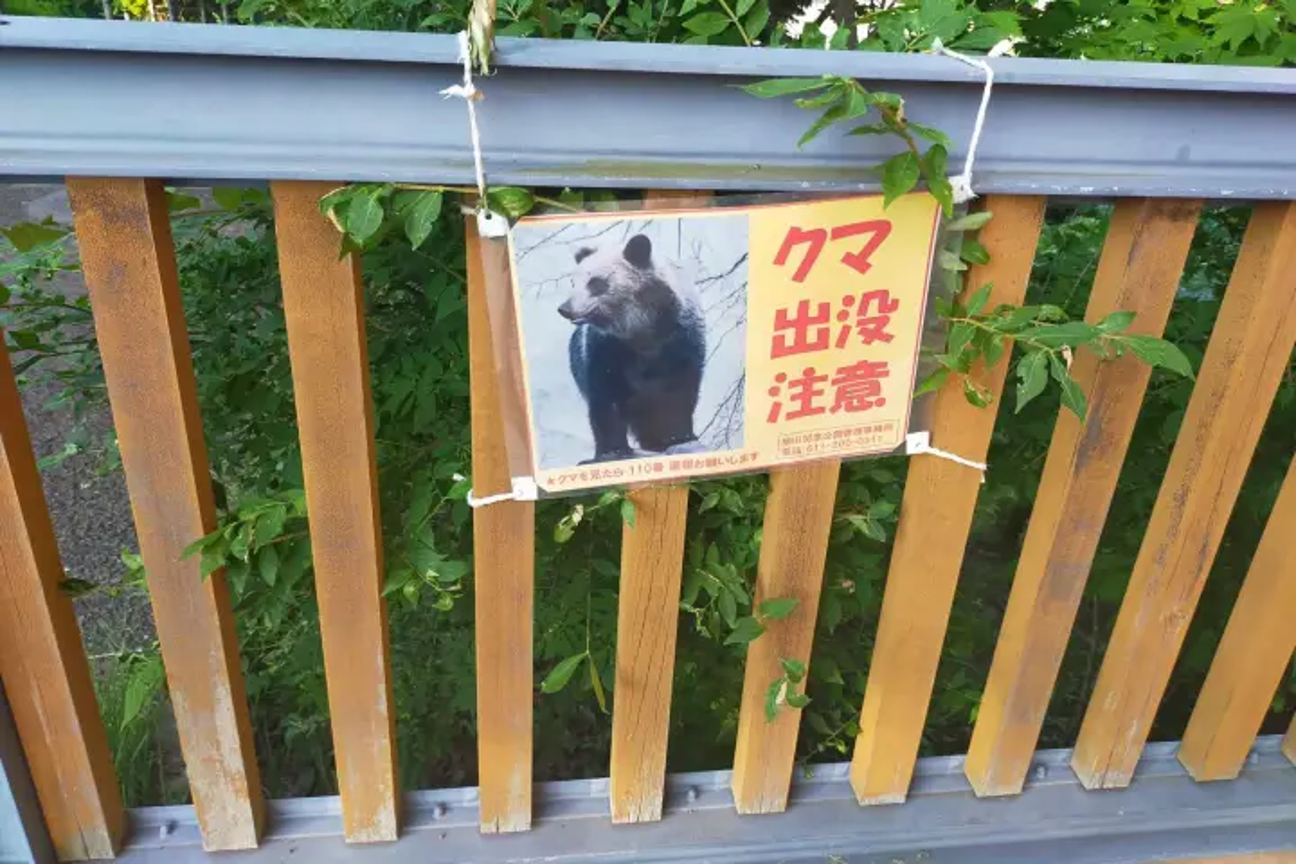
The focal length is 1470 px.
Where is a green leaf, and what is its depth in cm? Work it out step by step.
Position in the image: (783, 87)
Edges: (744, 90), (827, 81)
Size in pixels = √((827 − 744)² + (90 − 81)²) = 83 px
Real size ≈ 7.4 cm
Depth = focal length × real size / size in pixels = 1470 × 7.4 / 83 = 131.1 cm
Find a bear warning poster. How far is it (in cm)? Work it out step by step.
Position in the image: (719, 335)
Edges: (521, 368), (924, 303)
Size in pixels = √((924 − 521)² + (368 − 303)²) = 408 px
Real size ≈ 41.5 cm
Depth = focal length × real size / size in pixels = 1470 × 41.5 / 408 = 149.5 cm
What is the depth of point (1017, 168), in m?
1.445
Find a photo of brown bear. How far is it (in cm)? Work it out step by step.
Position in the image: (632, 335)
Edges: (620, 459), (645, 215)
Size in pixels = √((645 − 620)² + (459 − 215)²) = 245 px
Real size ≈ 24.7 cm
Depth = focal length × real size / size in pixels = 1470 × 24.7 / 245 = 148.2 cm
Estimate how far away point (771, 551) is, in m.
1.685
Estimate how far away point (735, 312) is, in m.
1.477
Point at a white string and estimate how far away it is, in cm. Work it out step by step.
Position in the image: (472, 110)
Edges: (459, 31), (483, 206)
Size in pixels = √((483 − 459)² + (206 − 31)²) = 177 px
Real size ≈ 15.6 cm
Depth = focal length × real size / size in pixels = 1470 × 15.6 / 177 = 129.6 cm
